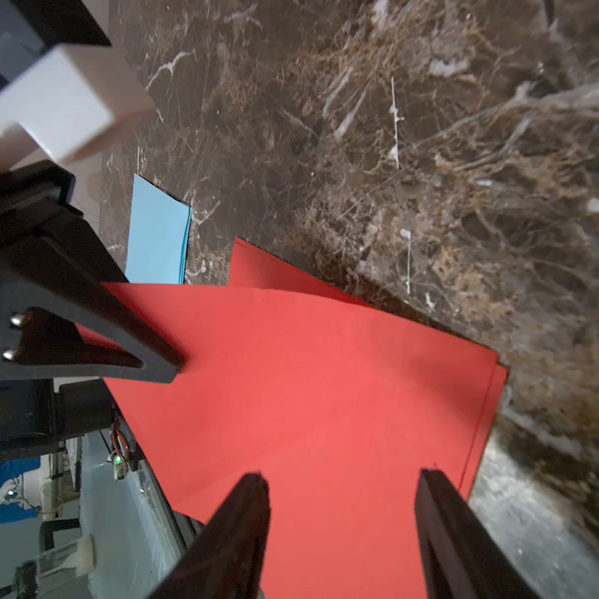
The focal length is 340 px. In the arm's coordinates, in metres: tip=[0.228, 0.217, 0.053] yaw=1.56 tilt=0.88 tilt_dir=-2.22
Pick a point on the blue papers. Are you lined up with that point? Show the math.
Blue papers: at (156, 233)
Going straight down, the gripper lands at: (427, 442)
Error right in the picture ~ -0.318 m
Error up in the picture ~ 0.116 m
Picture right, in the arm's axes = (cos(yaw), sin(yaw)) = (cos(1.56), sin(1.56)) = (0.011, 1.000)
Picture up, in the arm's axes = (-sin(yaw), cos(yaw)) = (-1.000, 0.011)
Move = error right * picture right + error up * picture up = -0.318 * (0.011, 1.000) + 0.116 * (-1.000, 0.011) = (-0.119, -0.317) m
Goal = tip + move = (0.228, 0.217) + (-0.119, -0.317) = (0.109, -0.100) m
Length of the move = sqrt((-0.119)**2 + (-0.317)**2) = 0.339 m
Lined up (within 0.02 m)? 0.339 >= 0.02, so no
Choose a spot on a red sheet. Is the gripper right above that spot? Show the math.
Red sheet: at (331, 389)
Going straight down, the gripper lands at: (427, 442)
Error right in the picture ~ -0.042 m
Error up in the picture ~ 0.014 m
Picture right, in the arm's axes = (cos(yaw), sin(yaw)) = (cos(1.56), sin(1.56)) = (0.011, 1.000)
Picture up, in the arm's axes = (-sin(yaw), cos(yaw)) = (-1.000, 0.011)
Move = error right * picture right + error up * picture up = -0.042 * (0.011, 1.000) + 0.014 * (-1.000, 0.011) = (-0.014, -0.042) m
Goal = tip + move = (0.228, 0.217) + (-0.014, -0.042) = (0.214, 0.175) m
Length of the move = sqrt((-0.014)**2 + (-0.042)**2) = 0.044 m
Lined up (within 0.02 m)? 0.044 >= 0.02, so no
